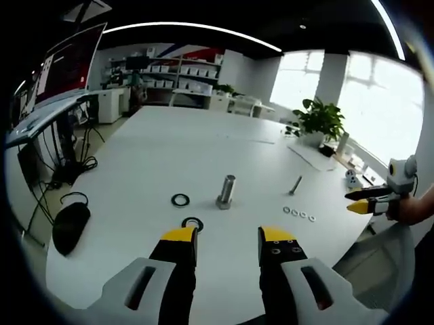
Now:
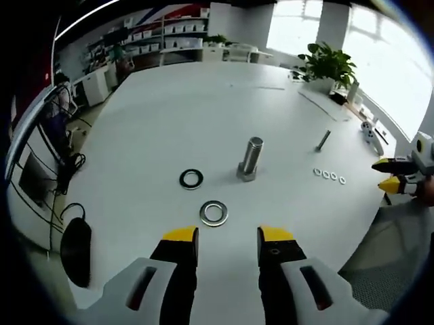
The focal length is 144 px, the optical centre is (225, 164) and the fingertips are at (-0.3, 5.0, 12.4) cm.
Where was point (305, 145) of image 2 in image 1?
[280, 189]
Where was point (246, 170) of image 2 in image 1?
[223, 200]
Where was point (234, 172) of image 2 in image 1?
[214, 202]
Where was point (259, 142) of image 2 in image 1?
[232, 178]
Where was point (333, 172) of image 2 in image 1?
[303, 211]
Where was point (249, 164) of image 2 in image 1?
[225, 195]
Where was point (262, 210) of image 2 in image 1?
[235, 233]
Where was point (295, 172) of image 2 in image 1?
[265, 208]
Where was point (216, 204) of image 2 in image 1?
[195, 220]
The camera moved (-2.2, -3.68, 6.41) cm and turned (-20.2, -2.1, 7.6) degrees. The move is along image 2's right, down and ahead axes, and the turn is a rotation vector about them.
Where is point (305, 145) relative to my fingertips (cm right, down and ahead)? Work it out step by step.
Same point in image 1: (280, 189)
Lens distortion: too large to triangulate
Depth ≈ 29.0 cm
Right of the camera ≈ 18.3 cm
Down from the camera ≈ -4.3 cm
Offset = (right, down, depth) - fingertips = (18.3, -4.3, 29.0) - (-0.3, 5.0, 12.4) = (18.6, -9.3, 16.6) cm
Between the fingers? no
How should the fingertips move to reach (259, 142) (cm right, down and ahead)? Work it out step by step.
Same point in image 1: (232, 178)
Lens distortion: small
Corrected for the turn = (232, 178) rotated by (20.2, 2.1, -7.6) degrees = (236, 125)
Disparity in x = 236 - 259 = -23 px
Pixels from centre = 236 - 225 = 11 px
Depth = (focal length * move right - pixels from centre * move ahead) / disparity = (144 * (-2.2) - 11 * 6.41) / (-23) = (-316.8 - 70.51) / (-23) = -387.31 / (-23) = 16.8 cm
Right of the camera ≈ 4.1 cm
Down from the camera ≈ -2.7 cm
Offset = (right, down, depth) - fingertips = (4.1, -2.7, 16.8) - (-0.3, 5.0, 12.4) = (4.4, -7.7, 4.4) cm
Between the fingers? no
